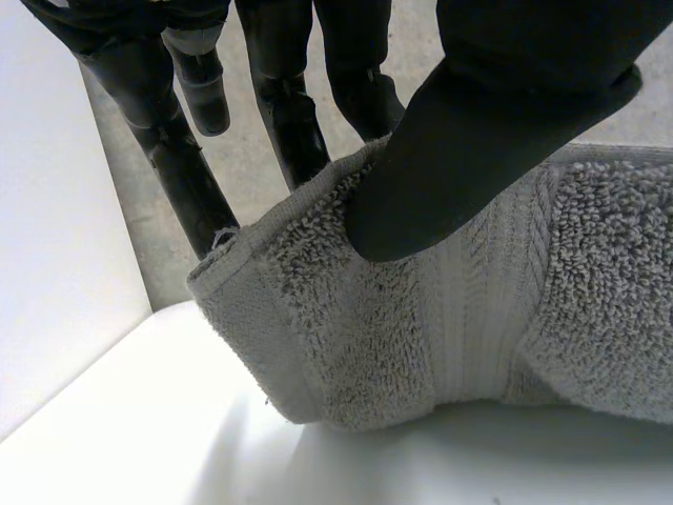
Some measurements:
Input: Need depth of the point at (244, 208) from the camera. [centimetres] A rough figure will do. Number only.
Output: 62
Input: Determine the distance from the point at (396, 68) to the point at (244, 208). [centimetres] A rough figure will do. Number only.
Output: 31
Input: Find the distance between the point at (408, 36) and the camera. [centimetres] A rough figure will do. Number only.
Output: 60
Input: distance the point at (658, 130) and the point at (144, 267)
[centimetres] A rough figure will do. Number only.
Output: 83
